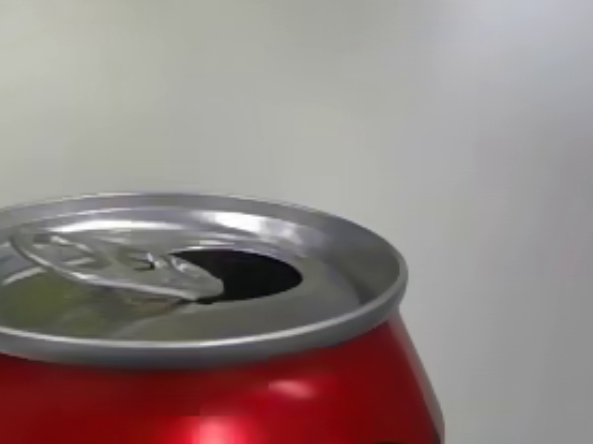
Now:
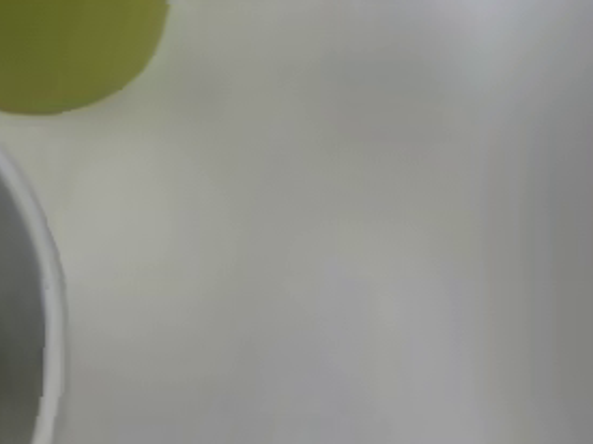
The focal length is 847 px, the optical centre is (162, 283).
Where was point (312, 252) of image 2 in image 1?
[226, 126]
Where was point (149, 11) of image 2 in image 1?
out of view
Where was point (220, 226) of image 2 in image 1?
[126, 79]
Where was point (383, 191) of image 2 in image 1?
[328, 88]
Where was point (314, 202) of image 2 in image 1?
[244, 81]
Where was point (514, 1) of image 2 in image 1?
out of view
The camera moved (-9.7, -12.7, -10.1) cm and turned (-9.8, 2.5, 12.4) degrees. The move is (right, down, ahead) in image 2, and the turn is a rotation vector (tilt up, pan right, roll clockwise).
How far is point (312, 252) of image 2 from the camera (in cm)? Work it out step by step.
In image 1: (226, 126)
Lens distortion: small
Corrected for the turn = (226, 126) rotated by (9.8, -2.5, -12.4) degrees = (138, -36)
Disparity in y = -36 - 252 = -288 px
Pixels from centre = -36 - 283 = -319 px
Depth = (focal length * move down - pixels from centre * move ahead) / disparity = (847 * (-12.7) - (-319) * (-10.1)) / (-288) = (-10756.9 - 3221.9) / (-288) = -13978.8 / (-288) = 48.5 cm
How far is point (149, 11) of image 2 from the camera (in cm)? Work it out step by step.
In image 1: out of view, so can't triangulate
Depth ≈ 47.4 cm
